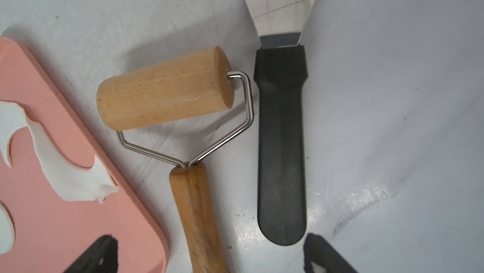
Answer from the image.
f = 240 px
> To aim at the dough roller at [165, 88], where should the TCP go, across and up or down (cm)? Reply in plain English.
The offset is 3.0 cm to the left and 3.3 cm up.
> what is distance of the dough roller at [165, 88] to the camera
[cm] Reply in plain English.
The camera is 15.1 cm from the dough roller at [165, 88].
